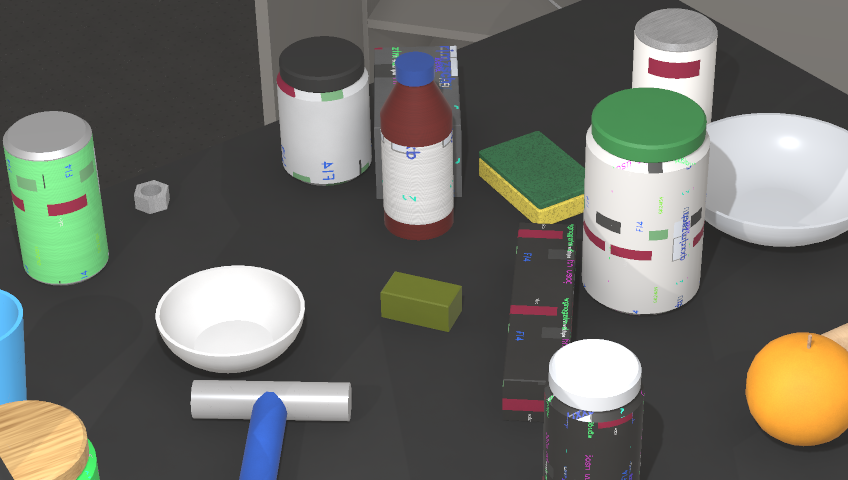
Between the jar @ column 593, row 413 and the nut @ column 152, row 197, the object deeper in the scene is the nut.
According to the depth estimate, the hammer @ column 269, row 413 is 138 cm from the camera.
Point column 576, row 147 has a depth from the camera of 169 cm.
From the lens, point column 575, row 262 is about 153 cm away.
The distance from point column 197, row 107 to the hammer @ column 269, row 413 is 209 cm.
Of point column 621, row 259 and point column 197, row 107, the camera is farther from point column 197, row 107.
